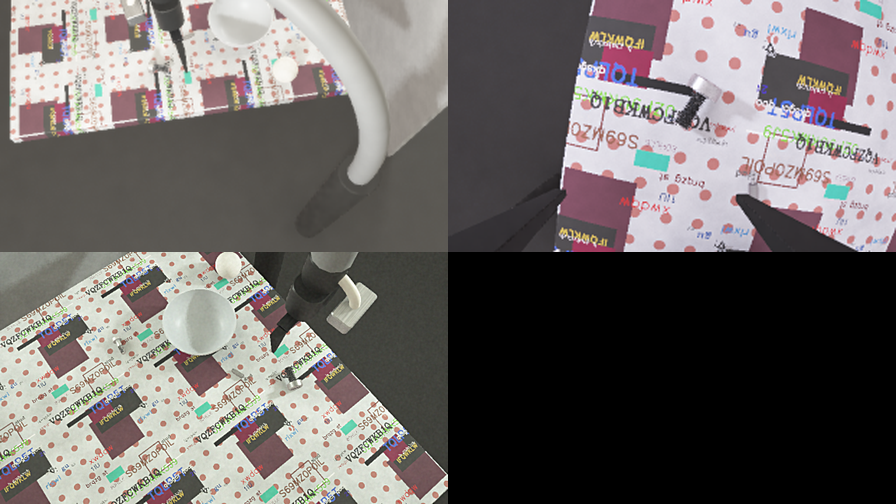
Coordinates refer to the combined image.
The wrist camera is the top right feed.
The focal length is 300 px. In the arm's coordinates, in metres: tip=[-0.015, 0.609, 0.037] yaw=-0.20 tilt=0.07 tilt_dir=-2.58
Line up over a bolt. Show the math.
Bolt: pixel (698, 98)
Going straight down, the gripper lands at: (658, 152)
Error right in the image ≈ 0.032 m
Error up in the image ≈ 0.051 m
Image right, in the arm's axes = (cos(yaw), sin(yaw)) = (cos(-0.20), sin(-0.20)) = (0.980, -0.199)
Image up, in the arm's axes = (-sin(yaw), cos(yaw)) = (0.199, 0.980)
Move = error right · image right + error up · image up = 0.032 · (0.980, -0.199) + 0.051 · (0.199, 0.980) = (0.042, 0.044) m
Goal = tip + move = (-0.015, 0.609) + (0.042, 0.044) = (0.027, 0.653) m
Length of the move = √(0.042² + 0.044²) = 0.061 m
Lined up before moving (within 0.02 m)? 0.061 ≥ 0.02, so no
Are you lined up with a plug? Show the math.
Plug: pixel (752, 186)
Going straight down, the gripper lands at: (658, 152)
Error right in the image ≈ 0.091 m
Error up in the image ≈ -0.030 m
Image right, in the arm's axes = (cos(yaw), sin(yaw)) = (cos(-0.20), sin(-0.20)) = (0.980, -0.199)
Image up, in the arm's axes = (-sin(yaw), cos(yaw)) = (0.199, 0.980)
Move = error right · image right + error up · image up = 0.091 · (0.980, -0.199) + (-0.030) · (0.199, 0.980) = (0.083, -0.048) m
Goal = tip + move = (-0.015, 0.609) + (0.083, -0.048) = (0.068, 0.561) m
Length of the move = √(0.083² + (-0.048)²) = 0.096 m
Lined up (within 0.02 m)? 0.096 ≥ 0.02, so no
